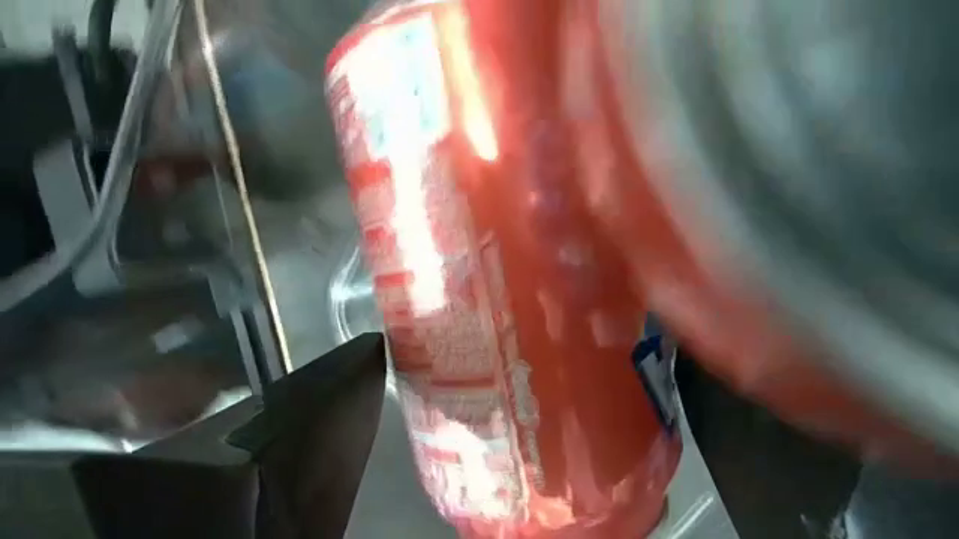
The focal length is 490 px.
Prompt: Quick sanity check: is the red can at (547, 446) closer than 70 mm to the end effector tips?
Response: Yes.

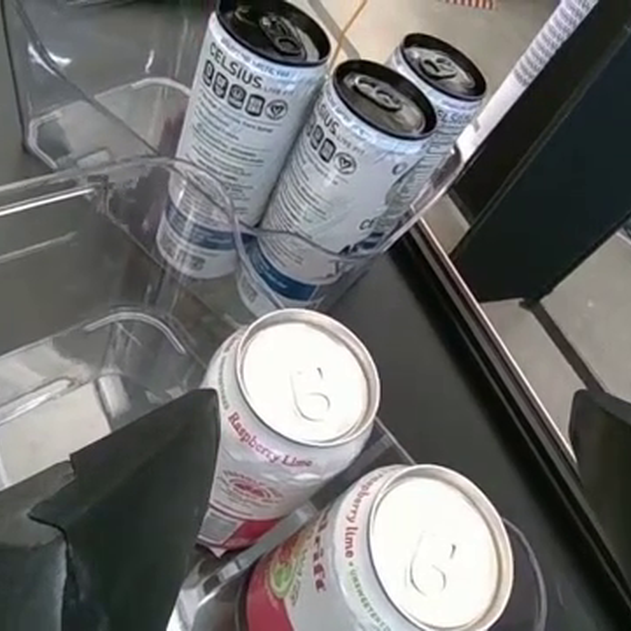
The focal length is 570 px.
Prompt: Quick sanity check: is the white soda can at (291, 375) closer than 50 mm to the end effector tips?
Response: No.

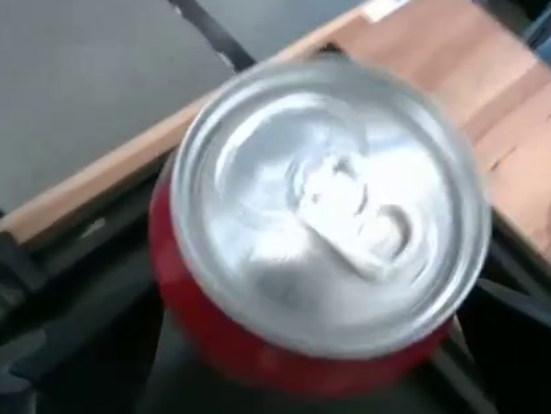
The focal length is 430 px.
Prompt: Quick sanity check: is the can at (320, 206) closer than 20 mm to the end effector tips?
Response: No.

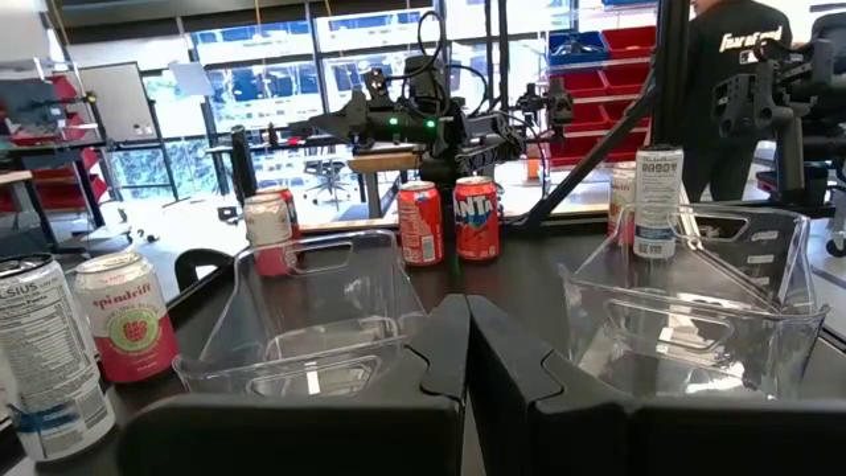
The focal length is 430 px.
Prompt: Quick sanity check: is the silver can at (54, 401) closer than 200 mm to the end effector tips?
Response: No.

